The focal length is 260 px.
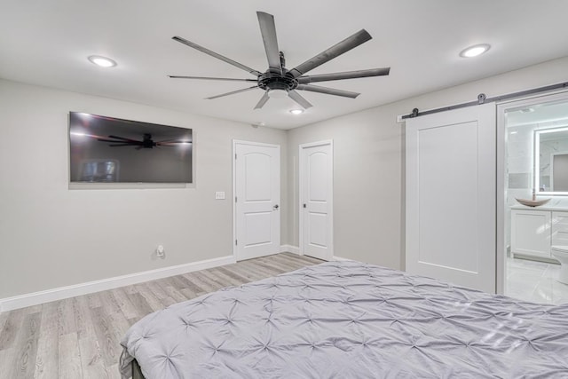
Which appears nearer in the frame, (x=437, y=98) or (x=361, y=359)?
(x=361, y=359)

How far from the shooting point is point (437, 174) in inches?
123

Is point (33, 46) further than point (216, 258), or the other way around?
point (216, 258)

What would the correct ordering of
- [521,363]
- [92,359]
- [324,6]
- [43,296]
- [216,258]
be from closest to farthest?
[521,363]
[324,6]
[92,359]
[43,296]
[216,258]

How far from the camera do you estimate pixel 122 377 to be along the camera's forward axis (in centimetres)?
131

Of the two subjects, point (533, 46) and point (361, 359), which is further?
point (533, 46)

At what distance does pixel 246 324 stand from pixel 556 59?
3484mm

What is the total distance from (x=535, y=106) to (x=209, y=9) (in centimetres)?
309

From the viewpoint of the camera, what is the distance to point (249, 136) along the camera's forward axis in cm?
488

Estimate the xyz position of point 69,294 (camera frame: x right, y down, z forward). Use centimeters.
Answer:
(-262, 128, 319)

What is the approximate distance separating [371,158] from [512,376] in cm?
327

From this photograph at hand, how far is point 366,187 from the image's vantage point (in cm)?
402

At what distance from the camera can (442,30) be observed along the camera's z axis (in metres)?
1.98

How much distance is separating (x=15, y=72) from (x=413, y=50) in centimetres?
389

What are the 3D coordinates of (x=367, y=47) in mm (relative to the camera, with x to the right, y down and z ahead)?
(708, -1199, 2203)

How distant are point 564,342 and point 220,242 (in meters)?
4.12

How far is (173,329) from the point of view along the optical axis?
1.24m

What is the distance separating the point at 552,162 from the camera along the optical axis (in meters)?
4.66

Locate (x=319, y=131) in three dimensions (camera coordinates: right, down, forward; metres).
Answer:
(0.66, -1.05, 4.76)

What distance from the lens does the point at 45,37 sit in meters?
2.06

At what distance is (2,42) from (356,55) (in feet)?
9.67

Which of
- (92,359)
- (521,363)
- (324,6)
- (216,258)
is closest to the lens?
(521,363)

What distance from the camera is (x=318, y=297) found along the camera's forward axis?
159 centimetres
